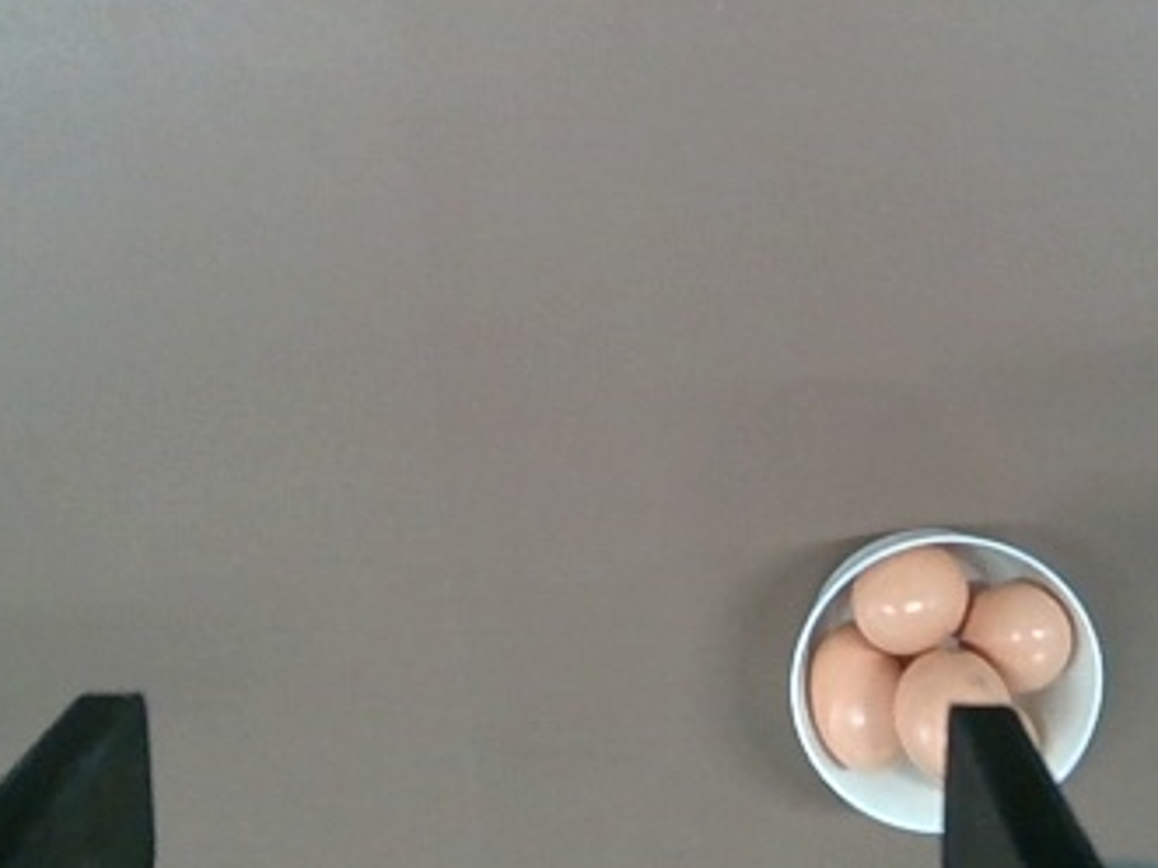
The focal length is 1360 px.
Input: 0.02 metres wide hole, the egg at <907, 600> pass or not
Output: No.
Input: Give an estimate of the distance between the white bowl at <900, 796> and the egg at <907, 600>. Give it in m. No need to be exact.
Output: 0.08
